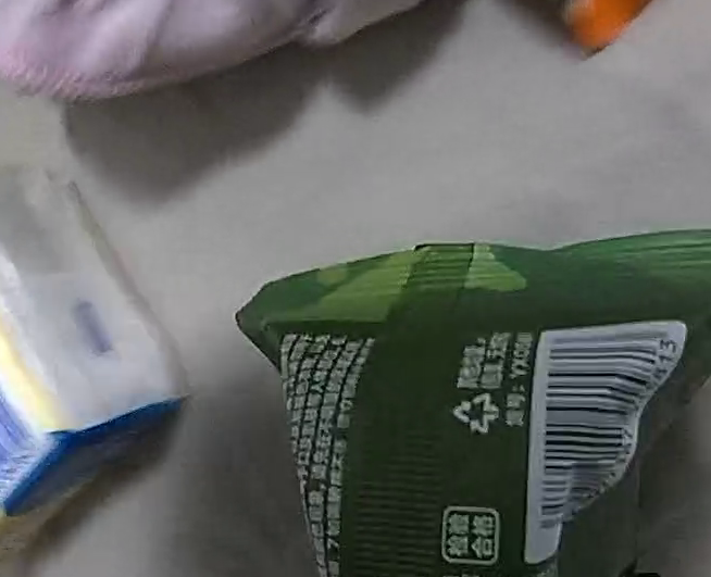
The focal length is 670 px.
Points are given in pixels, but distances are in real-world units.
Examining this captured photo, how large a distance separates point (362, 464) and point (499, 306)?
2.4cm

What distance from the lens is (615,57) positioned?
136 millimetres

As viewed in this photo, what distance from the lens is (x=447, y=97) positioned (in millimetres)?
148

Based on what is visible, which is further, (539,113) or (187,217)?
(187,217)

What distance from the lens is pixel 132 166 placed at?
0.176 m

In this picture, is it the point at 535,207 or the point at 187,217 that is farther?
the point at 187,217

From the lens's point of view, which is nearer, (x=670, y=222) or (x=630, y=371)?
(x=630, y=371)

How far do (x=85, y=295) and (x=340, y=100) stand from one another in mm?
74

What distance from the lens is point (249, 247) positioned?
0.543ft

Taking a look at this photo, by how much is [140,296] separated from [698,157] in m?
0.141

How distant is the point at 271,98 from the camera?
0.529ft

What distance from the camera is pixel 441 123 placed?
0.149 meters

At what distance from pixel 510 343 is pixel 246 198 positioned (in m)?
0.106

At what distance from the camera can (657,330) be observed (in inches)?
2.76

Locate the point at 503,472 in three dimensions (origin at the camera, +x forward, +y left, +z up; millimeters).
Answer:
(68, -16, -19)

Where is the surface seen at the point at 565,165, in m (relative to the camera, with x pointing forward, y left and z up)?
(0.141, -0.044, 0.028)

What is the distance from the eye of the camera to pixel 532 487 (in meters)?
0.067

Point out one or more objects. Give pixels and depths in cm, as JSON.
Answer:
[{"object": "green snack pouch", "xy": [501, 486], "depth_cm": 6.8}]
